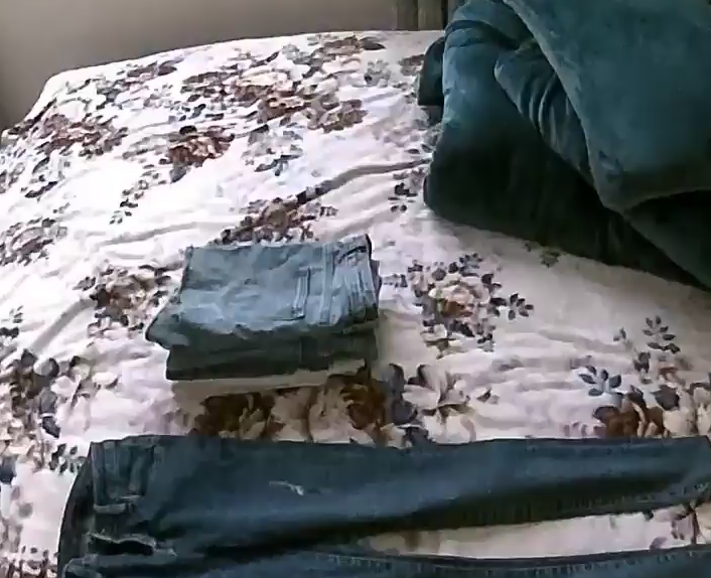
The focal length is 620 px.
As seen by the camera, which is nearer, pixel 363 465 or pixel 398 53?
pixel 363 465

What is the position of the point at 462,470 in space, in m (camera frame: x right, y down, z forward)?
(0.161, 0.270, 0.894)

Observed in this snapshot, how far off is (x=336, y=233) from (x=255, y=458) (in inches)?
21.27

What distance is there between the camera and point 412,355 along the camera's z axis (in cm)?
105.7

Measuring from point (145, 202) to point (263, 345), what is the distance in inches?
27.45

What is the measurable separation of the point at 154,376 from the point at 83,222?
23.15 inches

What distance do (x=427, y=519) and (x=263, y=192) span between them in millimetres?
856

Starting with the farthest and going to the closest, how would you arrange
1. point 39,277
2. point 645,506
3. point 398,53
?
point 398,53 → point 39,277 → point 645,506

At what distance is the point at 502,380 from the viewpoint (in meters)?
1.019

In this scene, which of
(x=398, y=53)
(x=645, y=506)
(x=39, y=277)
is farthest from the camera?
(x=398, y=53)

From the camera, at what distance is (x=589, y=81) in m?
1.115

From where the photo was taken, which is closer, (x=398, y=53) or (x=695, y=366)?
(x=695, y=366)

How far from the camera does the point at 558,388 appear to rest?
1.005 m

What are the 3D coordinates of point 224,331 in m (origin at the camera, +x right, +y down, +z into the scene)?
(-0.205, 0.062, 0.957)

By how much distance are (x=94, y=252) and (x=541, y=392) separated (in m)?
1.012

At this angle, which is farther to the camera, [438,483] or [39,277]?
[39,277]

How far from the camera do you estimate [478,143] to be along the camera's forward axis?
3.956 feet

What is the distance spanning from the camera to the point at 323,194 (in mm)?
1395

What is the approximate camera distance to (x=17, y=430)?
3.347 feet

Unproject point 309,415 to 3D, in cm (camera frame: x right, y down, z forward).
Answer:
(-7.5, 20.3, 99.0)

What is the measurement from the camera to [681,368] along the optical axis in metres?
1.015

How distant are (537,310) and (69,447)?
0.876 meters

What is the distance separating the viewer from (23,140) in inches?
72.97
